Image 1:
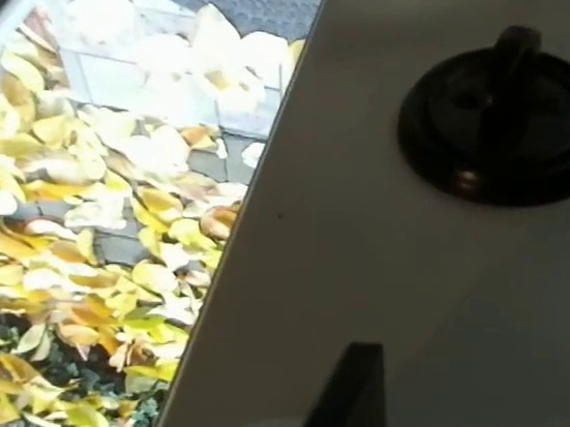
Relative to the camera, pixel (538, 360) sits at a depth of 0.167 meters.
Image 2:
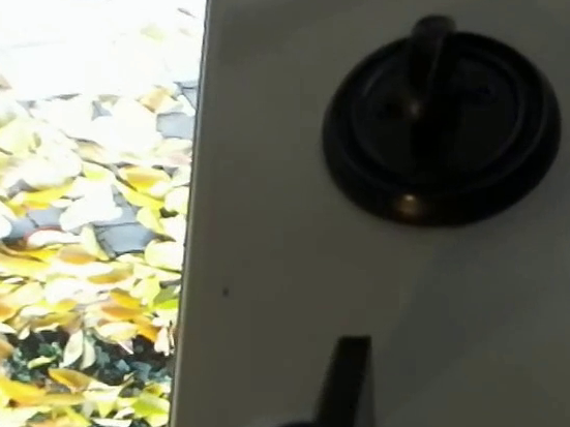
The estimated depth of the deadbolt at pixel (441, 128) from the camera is 0.197 meters.
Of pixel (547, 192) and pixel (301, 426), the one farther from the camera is pixel (547, 192).
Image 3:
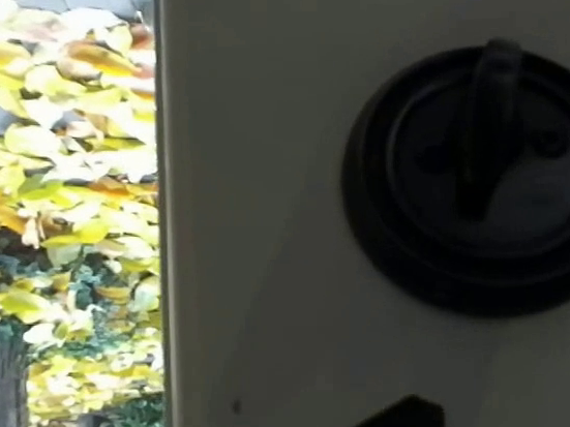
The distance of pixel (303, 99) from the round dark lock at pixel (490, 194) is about 0.050 meters.
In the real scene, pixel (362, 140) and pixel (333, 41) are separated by 0.035 meters, point to point.
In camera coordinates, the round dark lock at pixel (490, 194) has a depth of 0.143 meters.
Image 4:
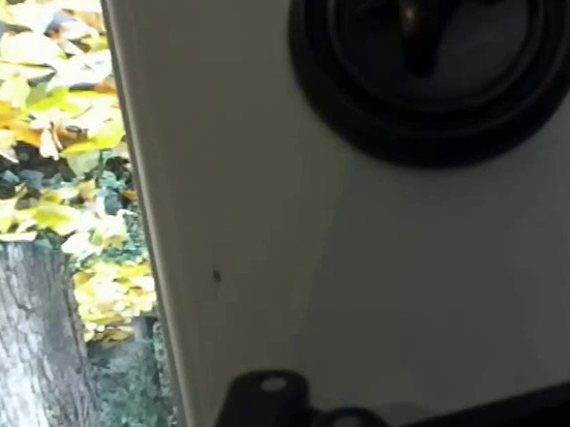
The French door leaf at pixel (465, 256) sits 0.141 meters from the camera.
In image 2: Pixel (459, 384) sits 0.165 meters from the camera.
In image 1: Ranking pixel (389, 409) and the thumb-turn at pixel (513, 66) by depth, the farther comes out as the thumb-turn at pixel (513, 66).
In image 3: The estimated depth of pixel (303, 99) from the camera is 0.173 meters.
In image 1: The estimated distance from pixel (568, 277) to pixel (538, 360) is 0.027 meters.
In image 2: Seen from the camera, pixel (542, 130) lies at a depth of 0.195 meters.
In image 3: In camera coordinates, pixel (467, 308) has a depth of 0.144 meters.
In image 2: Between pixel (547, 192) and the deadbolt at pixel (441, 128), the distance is 0.033 meters.
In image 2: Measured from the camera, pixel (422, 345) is 0.173 meters away.
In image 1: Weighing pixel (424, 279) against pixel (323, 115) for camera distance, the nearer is pixel (424, 279).
